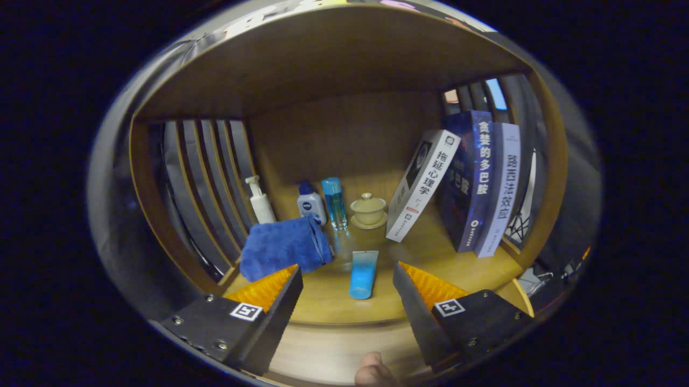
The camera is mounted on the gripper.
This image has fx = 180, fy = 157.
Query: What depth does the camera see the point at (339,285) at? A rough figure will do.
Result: 26 centimeters.
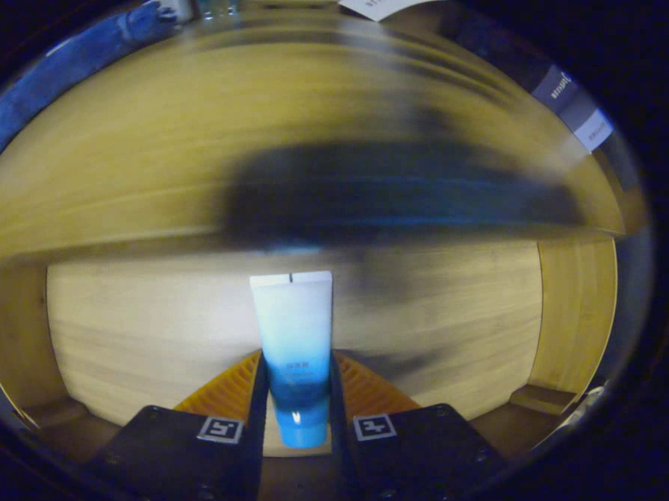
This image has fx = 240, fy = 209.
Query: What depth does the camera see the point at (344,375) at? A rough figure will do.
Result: 11 centimeters.
